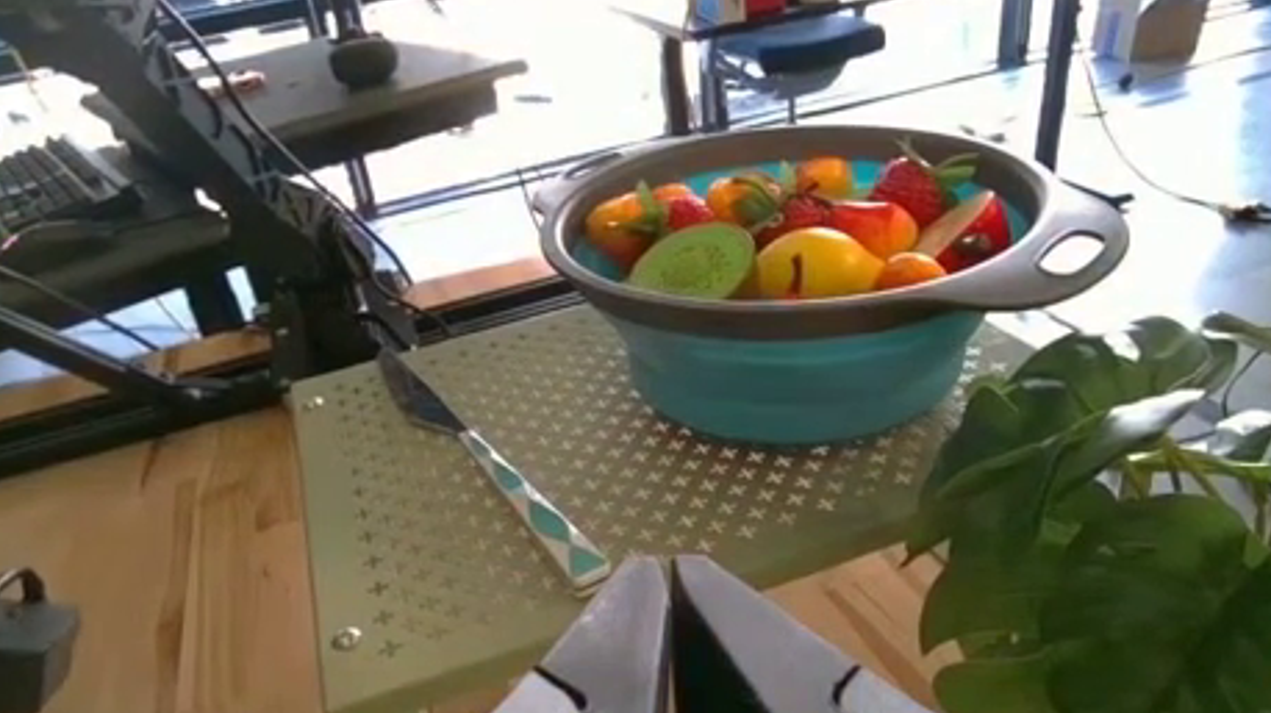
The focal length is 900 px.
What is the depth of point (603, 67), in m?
3.50
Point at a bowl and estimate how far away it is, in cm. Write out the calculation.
Position in the image: (770, 373)
Edges: (593, 303), (1123, 255)
Size in pixels = sqrt((1123 - 593)^2 + (303 - 255)^2) = 532 px
Real size: about 17.1 cm
Distance from the camera = focal length * real size / size in pixels = 900 * 17.1 / 532 = 28.9 cm
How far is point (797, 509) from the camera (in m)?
0.32
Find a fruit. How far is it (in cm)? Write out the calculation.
Position in the image: (967, 237)
Edges: (924, 252), (1004, 216)
Size in pixels = sqrt((1004 - 924)^2 + (252 - 216)^2) = 88 px
Real size: about 3.1 cm
Distance from the camera = focal length * real size / size in pixels = 900 * 3.1 / 88 = 31.7 cm
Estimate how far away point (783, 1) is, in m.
2.32
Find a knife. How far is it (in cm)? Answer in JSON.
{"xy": [578, 556], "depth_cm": 30.4}
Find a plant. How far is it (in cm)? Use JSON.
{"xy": [1164, 636], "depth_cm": 21.6}
